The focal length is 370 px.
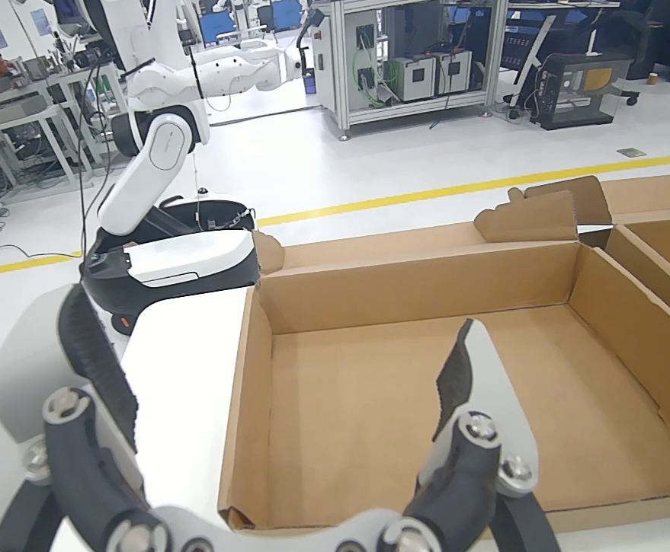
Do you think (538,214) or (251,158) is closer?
(538,214)

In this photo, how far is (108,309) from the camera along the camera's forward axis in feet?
4.194

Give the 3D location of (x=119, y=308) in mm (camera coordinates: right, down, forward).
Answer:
(-820, 121, 1274)

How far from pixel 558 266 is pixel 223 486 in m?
0.356

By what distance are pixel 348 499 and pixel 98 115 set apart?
402.0 centimetres

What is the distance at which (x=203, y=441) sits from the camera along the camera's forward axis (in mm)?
297

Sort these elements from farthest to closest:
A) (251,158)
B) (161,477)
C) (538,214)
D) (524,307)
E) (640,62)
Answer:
(640,62)
(251,158)
(538,214)
(524,307)
(161,477)

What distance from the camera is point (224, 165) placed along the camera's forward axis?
2.896 metres

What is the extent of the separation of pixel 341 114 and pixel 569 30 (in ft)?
5.484

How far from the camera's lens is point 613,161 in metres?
2.418

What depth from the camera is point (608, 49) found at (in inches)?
117.07

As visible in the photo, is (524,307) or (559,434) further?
(524,307)

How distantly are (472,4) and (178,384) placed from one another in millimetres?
3632

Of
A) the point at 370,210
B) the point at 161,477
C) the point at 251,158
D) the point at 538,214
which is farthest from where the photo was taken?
the point at 251,158

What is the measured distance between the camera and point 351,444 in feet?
0.922

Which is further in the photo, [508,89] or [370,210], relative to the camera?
[508,89]

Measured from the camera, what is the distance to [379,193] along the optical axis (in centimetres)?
230.5

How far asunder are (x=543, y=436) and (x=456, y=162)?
250.8cm

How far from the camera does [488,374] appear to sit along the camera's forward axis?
4.04 inches

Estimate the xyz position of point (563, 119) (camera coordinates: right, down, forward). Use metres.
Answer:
(1.627, -1.115, 2.889)

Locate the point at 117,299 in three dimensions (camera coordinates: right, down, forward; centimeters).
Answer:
(-80.9, 8.4, 124.9)

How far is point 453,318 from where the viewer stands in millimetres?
389

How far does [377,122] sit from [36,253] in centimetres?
287.0
